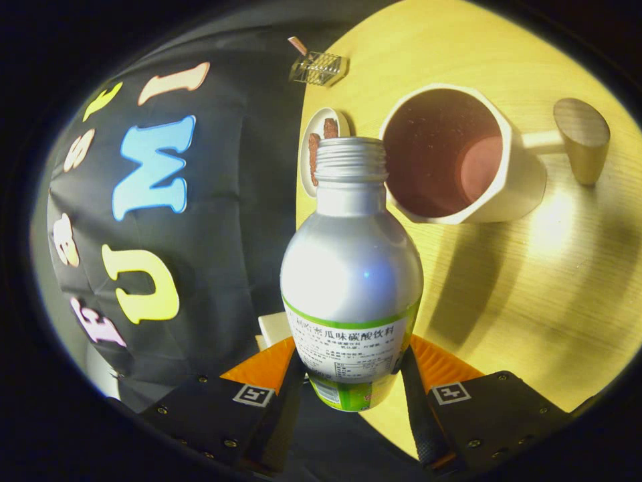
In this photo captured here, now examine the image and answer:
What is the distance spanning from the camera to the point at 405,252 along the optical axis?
0.08m

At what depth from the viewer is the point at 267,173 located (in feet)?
2.15

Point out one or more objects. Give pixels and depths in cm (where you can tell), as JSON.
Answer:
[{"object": "bottle", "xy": [352, 268], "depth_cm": 7.3}, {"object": "tabletop", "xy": [561, 288]}, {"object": "small dish", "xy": [316, 128], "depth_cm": 46.4}, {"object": "cup", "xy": [524, 181]}]

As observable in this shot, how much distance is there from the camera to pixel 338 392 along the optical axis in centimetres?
10.0

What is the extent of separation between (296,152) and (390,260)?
2.297 ft

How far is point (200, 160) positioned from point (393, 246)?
2.338ft

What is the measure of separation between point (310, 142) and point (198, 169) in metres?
0.38

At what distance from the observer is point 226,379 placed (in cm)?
7.5

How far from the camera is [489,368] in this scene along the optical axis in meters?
0.15

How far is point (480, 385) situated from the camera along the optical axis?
5.3 centimetres

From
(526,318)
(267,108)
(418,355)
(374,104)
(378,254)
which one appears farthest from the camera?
(267,108)

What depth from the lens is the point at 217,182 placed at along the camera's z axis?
60.9 centimetres

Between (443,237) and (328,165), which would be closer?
(328,165)

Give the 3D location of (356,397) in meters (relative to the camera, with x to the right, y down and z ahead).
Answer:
(0.017, 0.110, 0.101)

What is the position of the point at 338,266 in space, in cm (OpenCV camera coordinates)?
(0.6, 1.0, 7.4)

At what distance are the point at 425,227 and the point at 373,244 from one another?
192 mm

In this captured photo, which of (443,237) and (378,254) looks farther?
(443,237)

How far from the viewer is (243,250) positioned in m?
0.66
